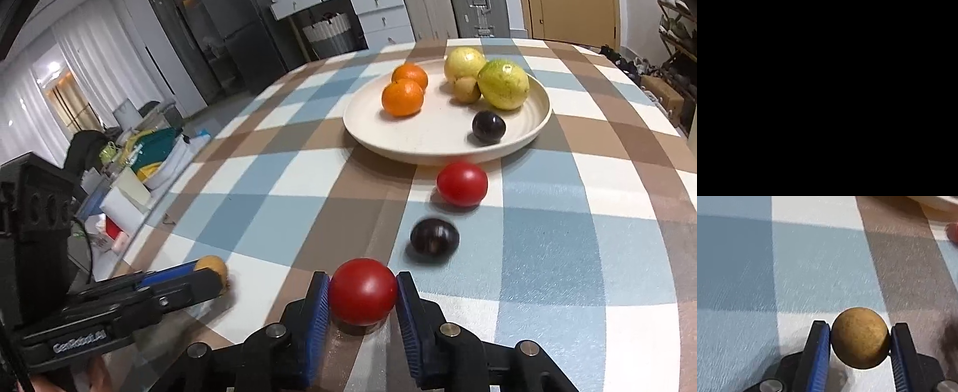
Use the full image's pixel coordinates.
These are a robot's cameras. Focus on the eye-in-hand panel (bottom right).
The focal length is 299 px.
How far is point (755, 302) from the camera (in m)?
0.165
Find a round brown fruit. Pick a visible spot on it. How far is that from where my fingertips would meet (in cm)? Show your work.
Where the fingertips would meet: at (859, 331), depth ≈ 13.1 cm
Round brown fruit: at (860, 344), depth ≈ 11.8 cm
Ahead = object depth - fingertip depth = 11.8 - 13.1 = -1.3 cm
Right of the fingertips ≈ 0.0 cm
Down from the fingertips ≈ 0.2 cm
Distance = √(ahead² + right² + down²) = √((-1.3)² + 0.0² + 0.2²) = 1.3 cm
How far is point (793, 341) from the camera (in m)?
0.161
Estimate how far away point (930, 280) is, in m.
0.234
